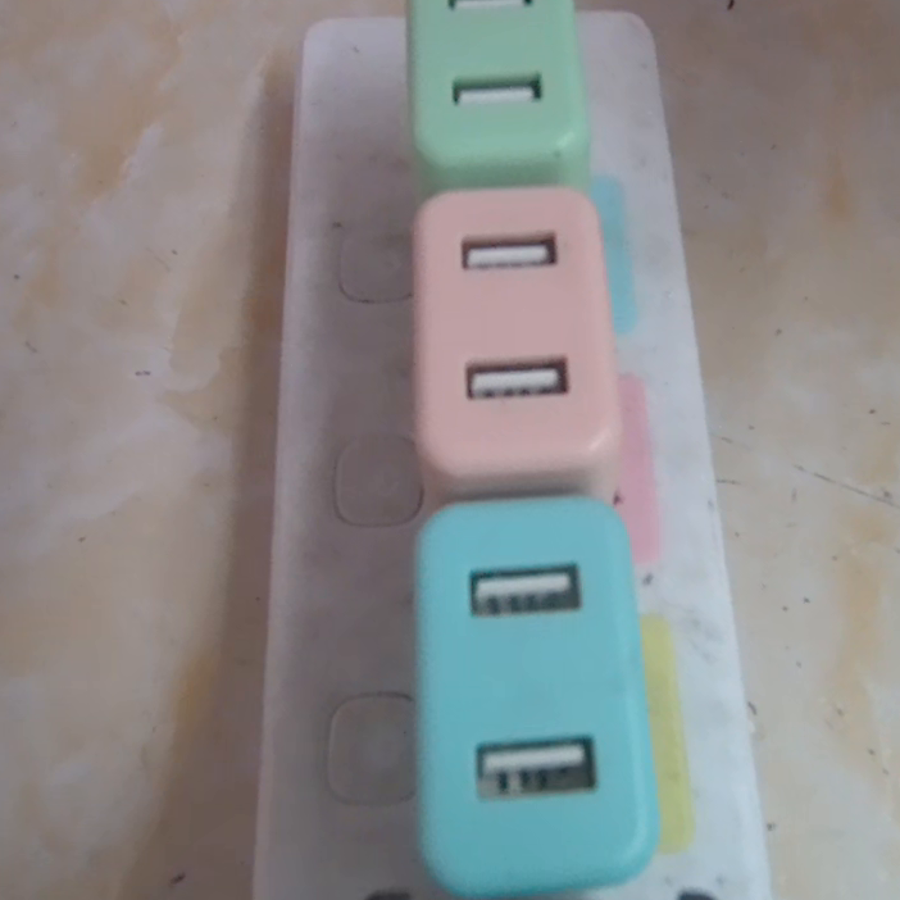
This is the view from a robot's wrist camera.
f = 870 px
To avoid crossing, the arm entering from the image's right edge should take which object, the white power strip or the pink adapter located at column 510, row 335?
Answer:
the pink adapter
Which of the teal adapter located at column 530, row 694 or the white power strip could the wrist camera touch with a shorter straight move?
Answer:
the teal adapter
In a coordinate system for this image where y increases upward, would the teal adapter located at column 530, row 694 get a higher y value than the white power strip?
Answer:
no
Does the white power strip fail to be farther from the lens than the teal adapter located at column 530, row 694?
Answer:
no
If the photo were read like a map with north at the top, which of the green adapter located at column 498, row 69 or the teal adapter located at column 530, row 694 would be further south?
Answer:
the teal adapter
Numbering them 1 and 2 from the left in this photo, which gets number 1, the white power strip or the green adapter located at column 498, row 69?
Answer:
the white power strip
